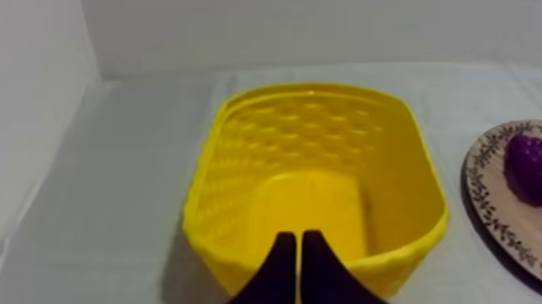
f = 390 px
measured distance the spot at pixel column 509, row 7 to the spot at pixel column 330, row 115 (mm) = 487
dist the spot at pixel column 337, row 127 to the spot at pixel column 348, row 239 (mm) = 126
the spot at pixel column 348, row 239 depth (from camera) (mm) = 389
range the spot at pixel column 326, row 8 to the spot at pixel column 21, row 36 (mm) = 483
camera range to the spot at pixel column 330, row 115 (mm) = 432
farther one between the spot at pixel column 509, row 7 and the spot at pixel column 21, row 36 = spot at pixel column 509, row 7
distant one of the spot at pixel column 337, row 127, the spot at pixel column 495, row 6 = spot at pixel column 495, row 6
